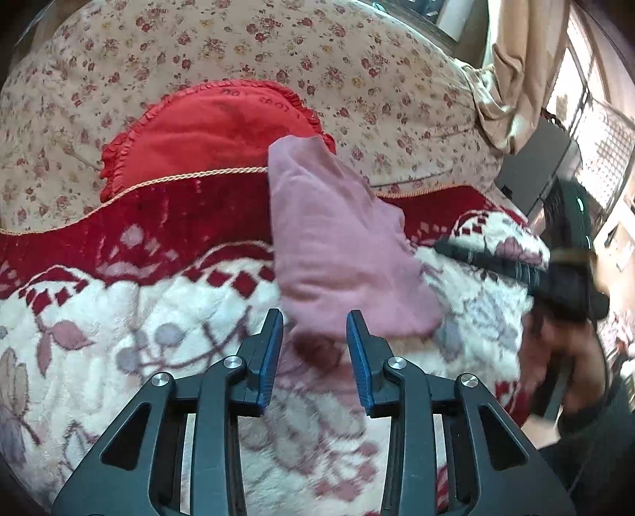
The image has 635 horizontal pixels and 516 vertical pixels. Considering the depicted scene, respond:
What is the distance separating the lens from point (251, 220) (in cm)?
27.6

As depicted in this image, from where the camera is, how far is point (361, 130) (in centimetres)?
47.9

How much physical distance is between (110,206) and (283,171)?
23.0cm

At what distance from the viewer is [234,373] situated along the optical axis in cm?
7.5

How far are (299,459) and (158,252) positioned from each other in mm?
233

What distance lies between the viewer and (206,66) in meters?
0.32

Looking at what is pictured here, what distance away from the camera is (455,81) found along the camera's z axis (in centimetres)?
47.6

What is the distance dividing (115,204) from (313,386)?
12.06 inches

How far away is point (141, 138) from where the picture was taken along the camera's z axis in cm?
25.3

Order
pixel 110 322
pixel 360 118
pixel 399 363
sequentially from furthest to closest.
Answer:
pixel 360 118 > pixel 110 322 > pixel 399 363

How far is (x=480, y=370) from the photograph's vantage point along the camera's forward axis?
0.25 metres

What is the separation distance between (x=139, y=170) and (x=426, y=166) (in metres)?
0.61

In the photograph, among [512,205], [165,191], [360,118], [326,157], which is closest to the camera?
[165,191]

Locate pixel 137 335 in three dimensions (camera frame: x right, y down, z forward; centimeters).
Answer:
(-14.6, 6.3, 15.5)

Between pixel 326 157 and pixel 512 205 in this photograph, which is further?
pixel 512 205

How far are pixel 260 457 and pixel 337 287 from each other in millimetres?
167

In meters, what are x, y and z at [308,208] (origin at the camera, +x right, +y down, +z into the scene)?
(-0.007, -0.056, 0.263)

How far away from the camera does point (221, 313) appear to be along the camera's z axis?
0.21m

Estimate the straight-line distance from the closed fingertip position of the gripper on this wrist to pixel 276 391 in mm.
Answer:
90

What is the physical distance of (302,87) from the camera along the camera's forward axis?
407mm

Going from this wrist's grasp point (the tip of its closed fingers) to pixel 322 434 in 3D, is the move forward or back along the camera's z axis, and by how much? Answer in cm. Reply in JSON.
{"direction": "forward", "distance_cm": 2.8}

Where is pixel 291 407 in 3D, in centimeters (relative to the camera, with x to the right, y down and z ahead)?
(-1.8, 11.7, 16.9)

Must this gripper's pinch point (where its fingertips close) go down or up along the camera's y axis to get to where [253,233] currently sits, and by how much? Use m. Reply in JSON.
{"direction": "up", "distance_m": 0.065}

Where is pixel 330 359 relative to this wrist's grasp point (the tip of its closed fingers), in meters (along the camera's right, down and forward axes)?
(0.014, 0.056, 0.079)

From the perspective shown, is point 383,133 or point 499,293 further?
point 383,133

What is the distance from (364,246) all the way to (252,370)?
0.22m
